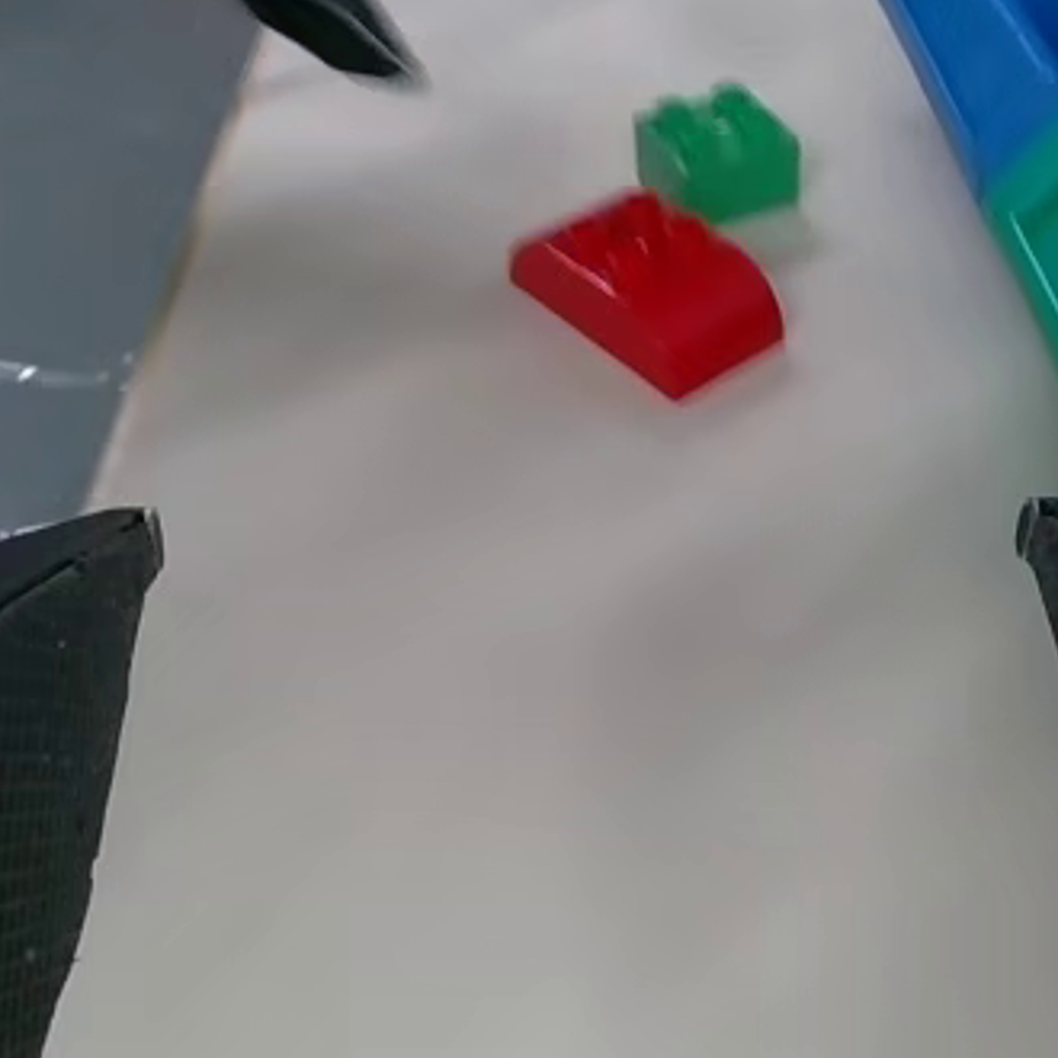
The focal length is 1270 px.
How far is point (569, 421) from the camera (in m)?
0.269
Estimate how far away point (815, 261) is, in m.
0.300
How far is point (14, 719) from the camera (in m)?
0.073
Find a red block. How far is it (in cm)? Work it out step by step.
Pixel: (636, 274)
Endpoints: (607, 351), (701, 222)
Size in the image = sqrt((701 - 607)**2 + (351 - 222)**2) = 160 px
True size ~ 3.7 cm
Distance from the camera = focal length * true size / size in the image = 1270 * 3.7 / 160 = 29.4 cm
